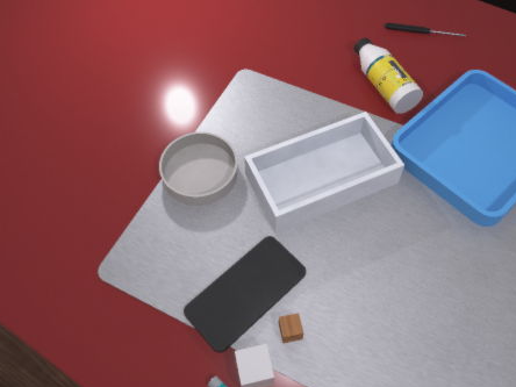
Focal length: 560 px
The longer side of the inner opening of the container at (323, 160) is 0.180 m.
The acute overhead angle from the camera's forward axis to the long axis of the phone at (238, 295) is 49°.
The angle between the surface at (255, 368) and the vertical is 90°.
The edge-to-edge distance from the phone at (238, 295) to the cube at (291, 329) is 0.019 m.
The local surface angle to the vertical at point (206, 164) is 90°.
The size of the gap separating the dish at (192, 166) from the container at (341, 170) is 0.011 m.
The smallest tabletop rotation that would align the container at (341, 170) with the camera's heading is 68°.
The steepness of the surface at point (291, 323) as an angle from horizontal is 0°.
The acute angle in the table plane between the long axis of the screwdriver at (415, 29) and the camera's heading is 77°.
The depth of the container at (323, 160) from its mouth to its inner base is 0.039 m.
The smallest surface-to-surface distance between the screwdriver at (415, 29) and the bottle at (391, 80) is 0.071 m.
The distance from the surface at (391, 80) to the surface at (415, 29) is 0.175 m.
